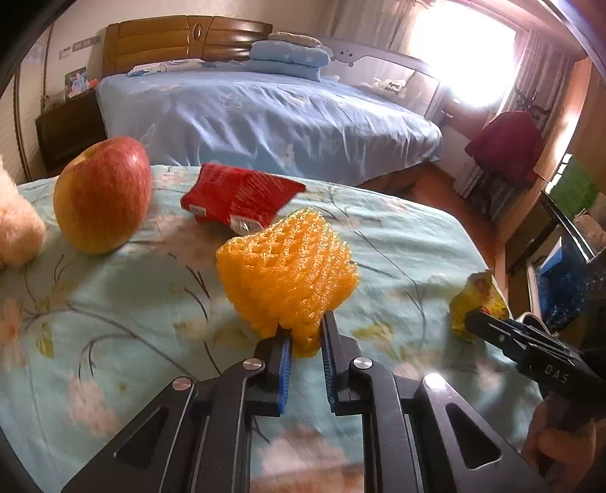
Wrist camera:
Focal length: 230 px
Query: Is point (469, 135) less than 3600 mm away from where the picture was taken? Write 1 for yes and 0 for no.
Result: 1
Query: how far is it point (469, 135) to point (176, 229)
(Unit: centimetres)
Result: 256
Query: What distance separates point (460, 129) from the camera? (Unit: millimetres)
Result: 1723
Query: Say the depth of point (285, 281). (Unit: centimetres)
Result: 10
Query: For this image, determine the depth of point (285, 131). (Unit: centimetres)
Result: 32
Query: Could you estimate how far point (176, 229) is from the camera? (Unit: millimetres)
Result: 153
